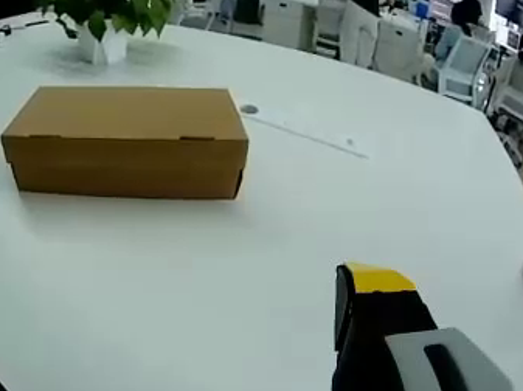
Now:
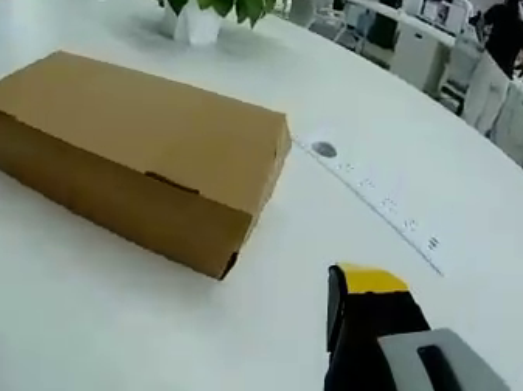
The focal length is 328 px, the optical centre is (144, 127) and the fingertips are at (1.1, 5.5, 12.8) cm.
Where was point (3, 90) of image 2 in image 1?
[27, 122]
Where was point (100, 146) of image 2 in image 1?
[138, 135]
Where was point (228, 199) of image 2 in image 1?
[231, 137]
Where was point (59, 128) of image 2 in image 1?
[102, 133]
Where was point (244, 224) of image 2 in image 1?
[245, 149]
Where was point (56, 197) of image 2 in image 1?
[90, 192]
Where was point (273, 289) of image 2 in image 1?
[266, 194]
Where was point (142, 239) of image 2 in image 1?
[165, 194]
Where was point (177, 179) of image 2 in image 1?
[197, 135]
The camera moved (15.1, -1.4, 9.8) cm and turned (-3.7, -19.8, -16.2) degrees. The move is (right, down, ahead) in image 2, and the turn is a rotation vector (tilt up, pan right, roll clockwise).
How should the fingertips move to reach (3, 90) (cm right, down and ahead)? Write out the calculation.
Match in image 1: (27, 122)
Lens distortion: small
Without the rotation = (27, 122) rotated by (3.7, 19.8, 16.2) degrees = (152, 86)
Disparity in x = 152 - 3 = 149 px
Pixels from centre = 152 - 144 = 8 px
Depth = (focal length * move right - pixels from centre * move ahead) / disparity = (328 * 15.1 - 8 * 9.8) / 149 = (4952.8 - 78.4) / 149 = 4874.4 / 149 = 32.7 cm
Right of the camera: about -15.1 cm
Down from the camera: about -4.0 cm
Offset = (right, down, depth) - fingertips = (-15.1, -4.0, 32.7) - (1.1, 5.5, 12.8) = (-16.2, -9.5, 19.9) cm
Would closing now pinch that exact spot? no
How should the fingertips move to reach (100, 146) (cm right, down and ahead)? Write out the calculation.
Match in image 1: (138, 135)
Lens distortion: small
Without the rotation = (138, 135) rotated by (3.7, 19.8, 16.2) degrees = (255, 128)
Disparity in x = 255 - 100 = 155 px
Pixels from centre = 255 - 144 = 111 px
Depth = (focal length * move right - pixels from centre * move ahead) / disparity = (328 * 15.1 - 111 * 9.8) / 155 = (4952.8 - 1087.8) / 155 = 3865 / 155 = 24.9 cm
Right of the camera = (x - centre x) * depth / focal length = (100 - 144) * 24.9 / 328 = -3.3 cm
Down from the camera = (y - centre y) * depth / focal length = (146 - 127) * 24.9 / 328 = 1.4 cm
Offset = (right, down, depth) - fingertips = (-3.3, 1.4, 24.9) - (1.1, 5.5, 12.8) = (-4.4, -4.1, 12.1) cm
Would closing now pinch that exact spot? no
